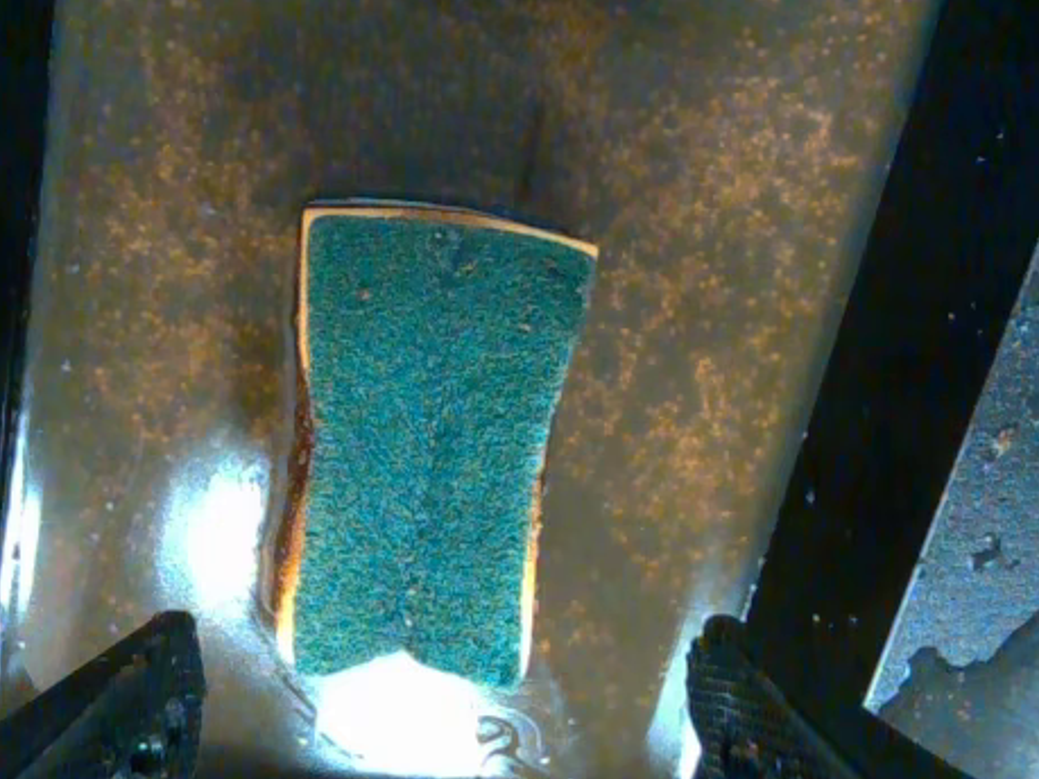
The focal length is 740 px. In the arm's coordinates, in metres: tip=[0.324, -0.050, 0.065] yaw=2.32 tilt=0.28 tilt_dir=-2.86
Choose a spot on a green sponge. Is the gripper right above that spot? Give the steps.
Green sponge: pixel (440, 438)
Spot straight below the gripper: (412, 528)
Gap right in the image ~ 0.005 m
Gap up in the image ~ 0.017 m
Image right, in the arm's axes = (cos(yaw), sin(yaw)) = (cos(2.32), sin(2.32)) = (-0.681, 0.732)
Image up, in the arm's axes = (-sin(yaw), cos(yaw)) = (-0.732, -0.681)
Move = gap right * image right + gap up * image up = 0.005 * (-0.681, 0.732) + 0.017 * (-0.732, -0.681) = (-0.016, -0.008) m
Target = tip + move = (0.324, -0.050) + (-0.016, -0.008) = (0.308, -0.058) m
Length of the move = sqrt((-0.016)**2 + (-0.008)**2) = 0.018 m
Lined up (within 0.02 m)? 0.018 < 0.02, so yes
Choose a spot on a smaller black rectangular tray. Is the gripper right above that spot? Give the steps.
Smaller black rectangular tray: pixel (125, 254)
Spot straight below the gripper: (412, 528)
Gap right in the image ~ -0.056 m
Gap up in the image ~ 0.049 m
Image right, in the arm's axes = (cos(yaw), sin(yaw)) = (cos(2.32), sin(2.32)) = (-0.681, 0.732)
Image up, in the arm's axes = (-sin(yaw), cos(yaw)) = (-0.732, -0.681)
Move = gap right * image right + gap up * image up = -0.056 * (-0.681, 0.732) + 0.049 * (-0.732, -0.681) = (0.002, -0.074) m
Target = tip + move = (0.324, -0.050) + (0.002, -0.074) = (0.326, -0.124) m
Length of the move = sqrt(0.002**2 + (-0.074)**2) = 0.074 m
Lined up (within 0.02 m)? 0.074 >= 0.02, so no
